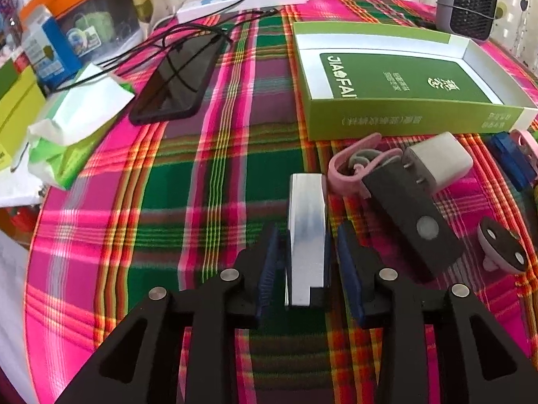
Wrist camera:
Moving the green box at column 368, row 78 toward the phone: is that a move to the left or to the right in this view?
left
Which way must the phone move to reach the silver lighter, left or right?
right
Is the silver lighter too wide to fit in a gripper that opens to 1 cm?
Yep
